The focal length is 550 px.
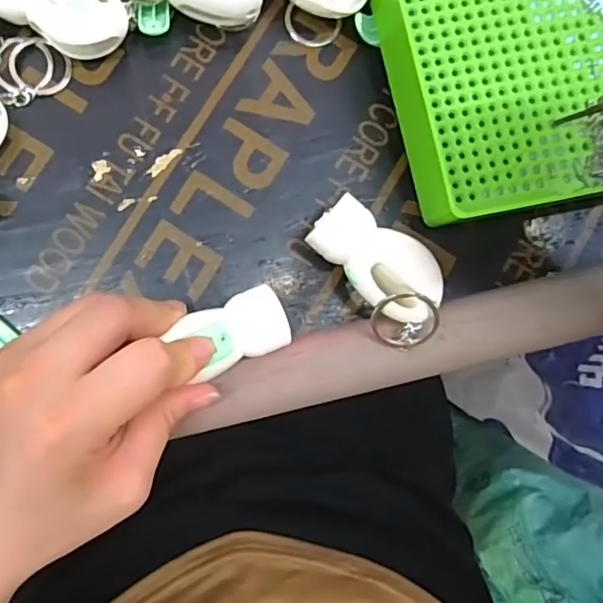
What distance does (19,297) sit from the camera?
0.798 ft

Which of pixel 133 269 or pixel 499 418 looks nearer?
pixel 133 269

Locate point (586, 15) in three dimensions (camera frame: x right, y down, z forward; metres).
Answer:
(0.143, -0.147, 0.298)

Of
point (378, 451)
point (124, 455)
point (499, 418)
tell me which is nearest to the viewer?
point (124, 455)

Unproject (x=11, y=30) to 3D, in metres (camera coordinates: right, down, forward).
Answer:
(-0.143, -0.134, 0.245)

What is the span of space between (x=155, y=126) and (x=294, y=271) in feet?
0.33

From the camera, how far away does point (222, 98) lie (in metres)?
0.27

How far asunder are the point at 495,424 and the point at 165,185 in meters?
0.71

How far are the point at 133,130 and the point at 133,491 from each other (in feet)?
0.55

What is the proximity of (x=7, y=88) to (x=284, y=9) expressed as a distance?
146 millimetres

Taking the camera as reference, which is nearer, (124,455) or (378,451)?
(124,455)

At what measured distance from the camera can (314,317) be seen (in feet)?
0.89

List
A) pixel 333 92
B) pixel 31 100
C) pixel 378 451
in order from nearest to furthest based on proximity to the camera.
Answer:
pixel 31 100, pixel 333 92, pixel 378 451

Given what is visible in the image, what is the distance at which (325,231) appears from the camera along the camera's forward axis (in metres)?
0.26

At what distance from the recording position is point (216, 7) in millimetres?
252

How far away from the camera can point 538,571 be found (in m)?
0.74

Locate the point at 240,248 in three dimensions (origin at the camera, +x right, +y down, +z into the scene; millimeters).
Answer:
(-31, -27, 268)

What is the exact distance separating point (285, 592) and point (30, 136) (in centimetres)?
27.7

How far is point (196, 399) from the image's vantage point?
228 millimetres

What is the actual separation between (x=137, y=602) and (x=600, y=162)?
1.121 feet

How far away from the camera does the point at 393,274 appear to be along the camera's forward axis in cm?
25.5

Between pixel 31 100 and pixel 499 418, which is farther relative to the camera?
pixel 499 418

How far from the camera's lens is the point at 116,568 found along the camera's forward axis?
14.92 inches
